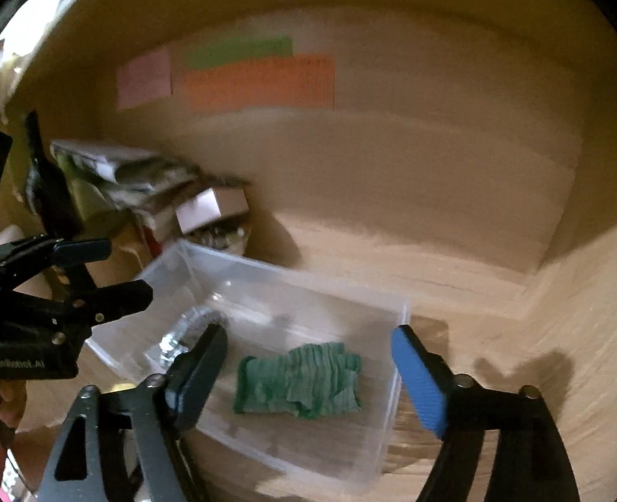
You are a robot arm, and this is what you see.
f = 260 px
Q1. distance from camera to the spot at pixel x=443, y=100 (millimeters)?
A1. 206

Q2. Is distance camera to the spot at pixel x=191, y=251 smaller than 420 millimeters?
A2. yes

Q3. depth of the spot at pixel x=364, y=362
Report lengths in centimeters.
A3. 23.4

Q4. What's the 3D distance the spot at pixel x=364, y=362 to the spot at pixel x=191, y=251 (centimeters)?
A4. 22.1

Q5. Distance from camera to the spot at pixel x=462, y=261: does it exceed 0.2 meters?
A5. yes

